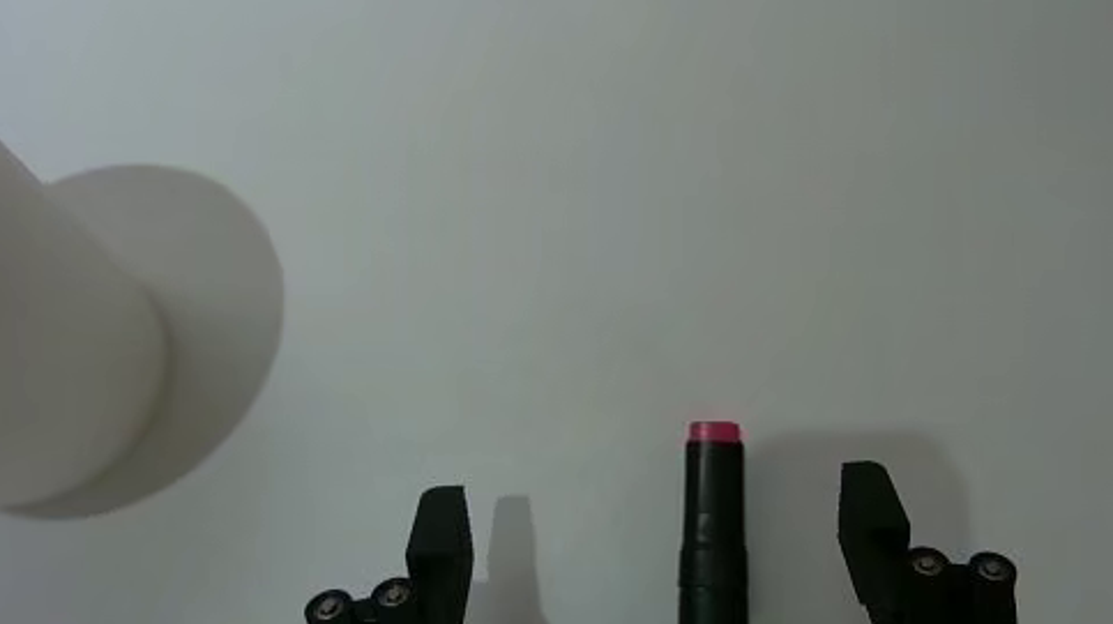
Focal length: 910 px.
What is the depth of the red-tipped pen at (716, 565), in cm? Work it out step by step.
Actual span ≈ 1.5 cm
Endpoints: (680, 565), (747, 565)
Span in the image = 747 - 680 = 67 px
Depth = focal length × actual span / span in the image = 910 × 1.5 / 67 = 20.4 cm
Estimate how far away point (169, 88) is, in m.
0.267
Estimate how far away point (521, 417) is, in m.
0.232
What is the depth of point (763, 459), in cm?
23.1
